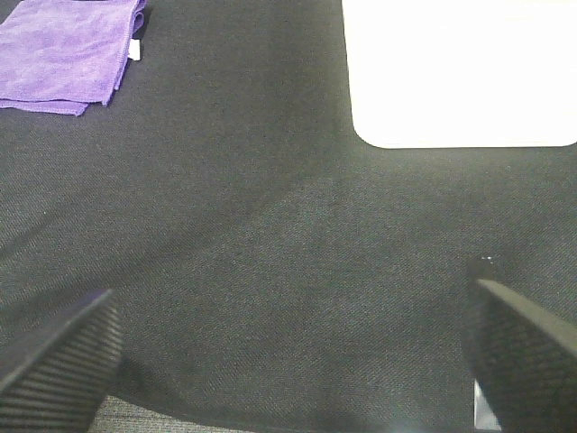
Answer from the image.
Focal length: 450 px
Question: Estimate the distance from the camera to pixel column 425, row 201. [centimeters]
Answer: Approx. 40.1 cm

Question: Camera-to-pixel column 135, row 265 range (centimeters)?
Answer: Approx. 37.2 cm

Question: Estimate, in the real 3D scene, the distance from pixel column 425, row 201 to pixel column 297, row 257. [centimeters]
Answer: Approx. 12.6 cm

Question: From where this photo was taken, how far away is pixel column 335, row 127 (centimeters)?
Answer: Approx. 45.2 cm

Question: Could you estimate how far pixel column 502, row 109 is from the camera (centimeters)?
Answer: Approx. 43.4 cm

Question: Tell me the distance between the camera and pixel column 312, row 98. [centimeters]
Answer: Approx. 47.5 cm

